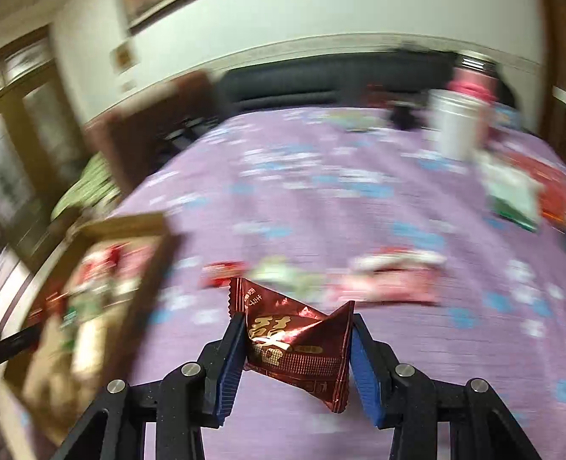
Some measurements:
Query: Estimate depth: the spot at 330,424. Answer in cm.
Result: Roughly 13.9 cm.
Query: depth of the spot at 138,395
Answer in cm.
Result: Its depth is about 6.3 cm.
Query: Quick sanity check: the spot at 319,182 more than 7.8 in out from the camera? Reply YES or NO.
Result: YES
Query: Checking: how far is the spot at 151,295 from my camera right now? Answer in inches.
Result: Somewhere near 10.4 in.
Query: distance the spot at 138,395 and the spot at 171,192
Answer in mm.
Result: Best guess: 418 mm.
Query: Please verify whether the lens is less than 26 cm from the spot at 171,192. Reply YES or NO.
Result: NO
